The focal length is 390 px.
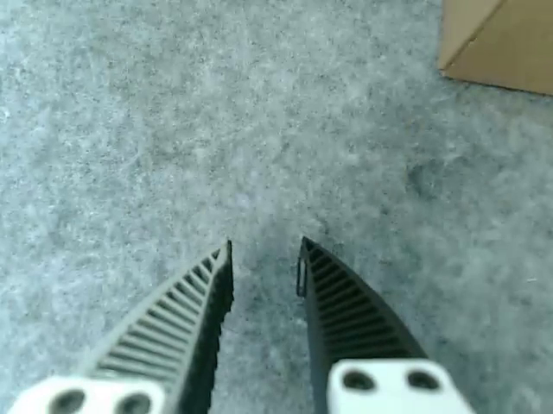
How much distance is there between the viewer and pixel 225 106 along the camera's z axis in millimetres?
184

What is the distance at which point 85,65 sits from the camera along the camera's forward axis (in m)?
0.191

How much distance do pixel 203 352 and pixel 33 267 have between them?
0.110 meters

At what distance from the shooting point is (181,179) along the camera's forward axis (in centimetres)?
17.2

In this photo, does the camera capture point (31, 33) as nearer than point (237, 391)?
No

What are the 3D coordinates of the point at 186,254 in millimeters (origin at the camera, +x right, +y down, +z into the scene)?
(-37, 19, 163)

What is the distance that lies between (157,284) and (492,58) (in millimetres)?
165

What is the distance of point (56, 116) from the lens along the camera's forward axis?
7.19 inches

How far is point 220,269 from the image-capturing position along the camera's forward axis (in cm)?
11.7

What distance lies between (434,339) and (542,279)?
0.166 ft

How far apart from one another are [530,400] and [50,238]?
0.198 m

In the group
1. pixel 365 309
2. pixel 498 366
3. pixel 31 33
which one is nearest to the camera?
pixel 365 309

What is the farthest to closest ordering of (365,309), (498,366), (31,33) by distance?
(31,33) > (498,366) > (365,309)

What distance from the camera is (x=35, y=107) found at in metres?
0.185

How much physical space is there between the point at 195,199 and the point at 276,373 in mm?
78

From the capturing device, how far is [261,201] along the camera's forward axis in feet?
0.554

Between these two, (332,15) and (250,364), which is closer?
(250,364)

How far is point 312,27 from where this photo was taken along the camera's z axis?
19.8cm

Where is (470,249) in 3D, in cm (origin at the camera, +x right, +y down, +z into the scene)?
(8.0, 1.7, 15.9)

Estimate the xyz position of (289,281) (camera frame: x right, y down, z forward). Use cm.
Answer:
(0.6, 3.0, 15.8)

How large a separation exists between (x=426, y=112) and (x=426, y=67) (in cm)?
2.6

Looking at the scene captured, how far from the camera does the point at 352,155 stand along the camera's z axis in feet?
0.574
